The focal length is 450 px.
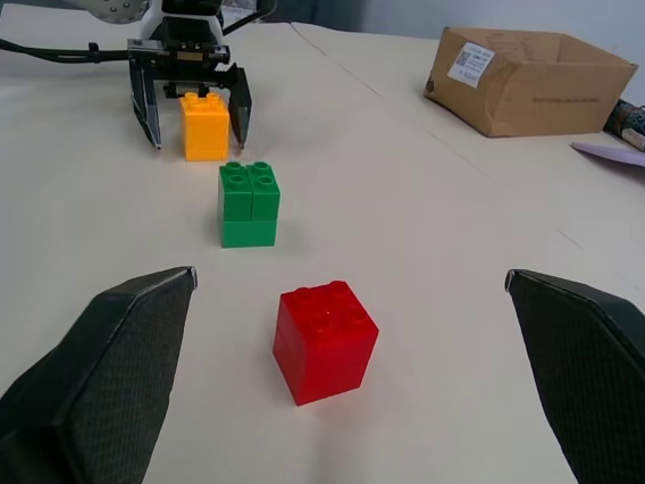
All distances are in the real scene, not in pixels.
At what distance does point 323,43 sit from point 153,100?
0.433m

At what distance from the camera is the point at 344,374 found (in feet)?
0.605

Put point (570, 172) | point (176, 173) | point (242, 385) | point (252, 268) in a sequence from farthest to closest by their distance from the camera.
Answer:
point (570, 172), point (176, 173), point (252, 268), point (242, 385)

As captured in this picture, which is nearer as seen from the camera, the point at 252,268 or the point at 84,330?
the point at 84,330

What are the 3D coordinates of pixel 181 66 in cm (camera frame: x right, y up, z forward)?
(-11.1, 13.8, 35.5)

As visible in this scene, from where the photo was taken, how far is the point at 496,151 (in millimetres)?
459

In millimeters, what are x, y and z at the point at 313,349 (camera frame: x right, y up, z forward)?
(-3, -40, 167)

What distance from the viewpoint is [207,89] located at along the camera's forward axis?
0.355 m

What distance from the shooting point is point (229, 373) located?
191 mm

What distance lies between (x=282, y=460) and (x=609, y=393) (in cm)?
12.8

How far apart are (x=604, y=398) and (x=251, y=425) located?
5.38 inches

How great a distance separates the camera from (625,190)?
0.430 metres

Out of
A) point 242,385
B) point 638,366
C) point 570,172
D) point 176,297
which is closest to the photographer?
point 638,366

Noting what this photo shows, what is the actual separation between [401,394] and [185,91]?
1.020ft

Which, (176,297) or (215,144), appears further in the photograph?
(215,144)

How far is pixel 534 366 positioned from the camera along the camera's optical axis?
0.090 metres

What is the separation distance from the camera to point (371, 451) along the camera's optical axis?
0.566ft

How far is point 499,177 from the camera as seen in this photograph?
40.6 cm

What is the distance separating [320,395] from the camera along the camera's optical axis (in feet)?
0.611

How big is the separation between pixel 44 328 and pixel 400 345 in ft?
0.533

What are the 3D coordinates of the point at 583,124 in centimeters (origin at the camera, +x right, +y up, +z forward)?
(33.0, 14.9, 56.6)

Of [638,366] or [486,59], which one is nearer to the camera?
[638,366]

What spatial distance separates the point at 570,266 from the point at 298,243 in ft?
0.611
